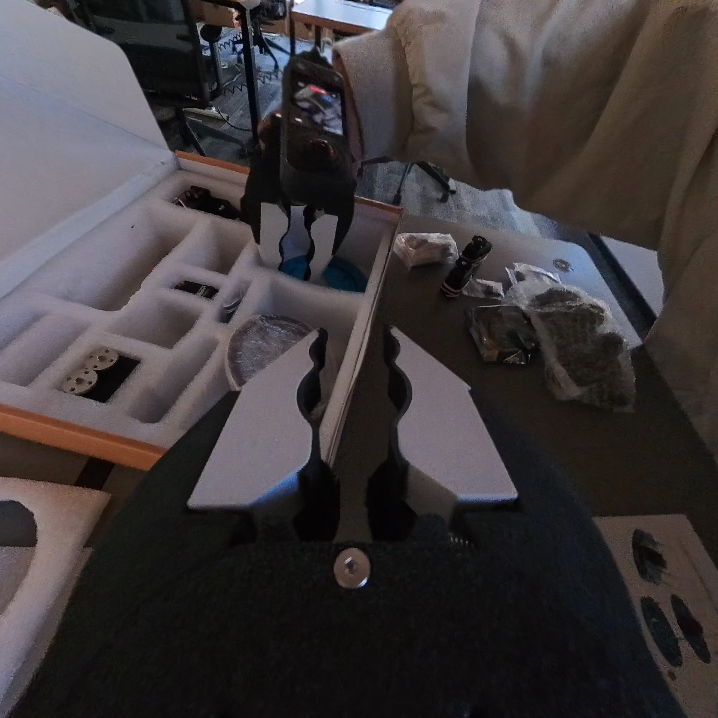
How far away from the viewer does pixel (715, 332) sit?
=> 31.4 cm
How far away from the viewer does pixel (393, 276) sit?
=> 42.0 cm
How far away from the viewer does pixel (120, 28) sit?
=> 137.8 cm
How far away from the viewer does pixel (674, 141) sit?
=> 27.1 cm
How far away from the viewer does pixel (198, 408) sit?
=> 21.4 cm
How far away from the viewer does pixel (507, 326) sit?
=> 35.8 cm
